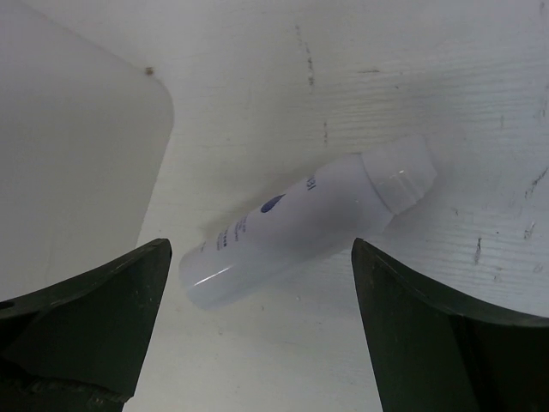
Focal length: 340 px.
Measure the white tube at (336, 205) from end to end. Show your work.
Actual size ≈ 15.5 cm
Edge pixels: (181, 278), (430, 162)
Apparent size = sqrt((430 - 181)^2 + (278 - 162)^2) = 275 px
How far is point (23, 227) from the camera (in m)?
0.167
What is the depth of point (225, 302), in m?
0.210
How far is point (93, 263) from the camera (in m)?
0.230
